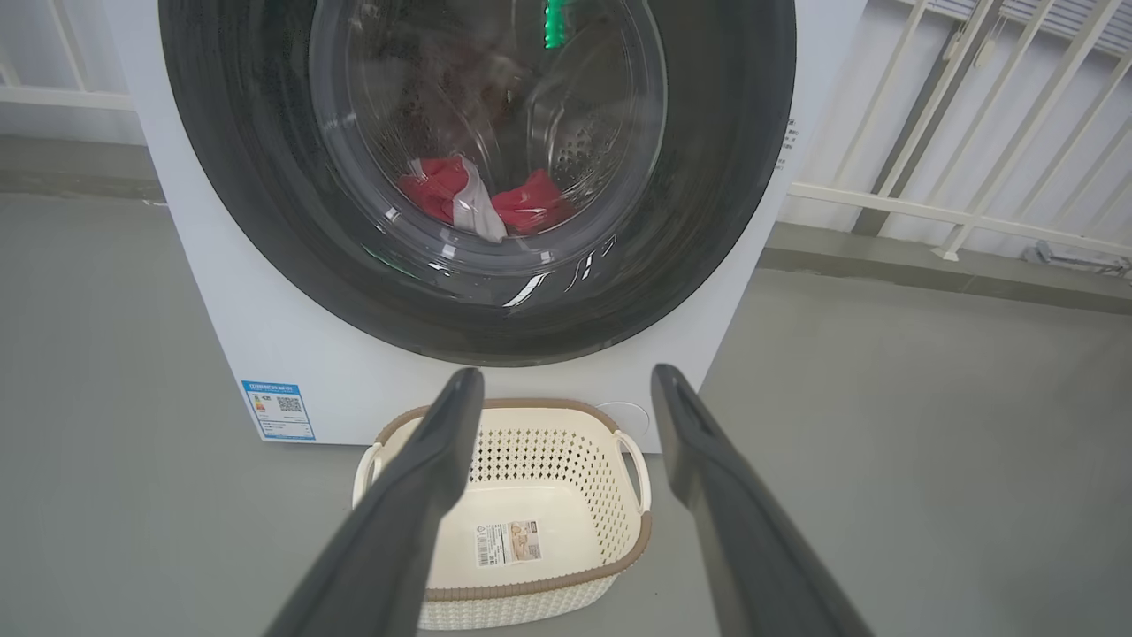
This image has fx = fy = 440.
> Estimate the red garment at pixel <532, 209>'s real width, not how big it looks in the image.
~72mm
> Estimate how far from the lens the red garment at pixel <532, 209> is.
~492mm
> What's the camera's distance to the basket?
~546mm
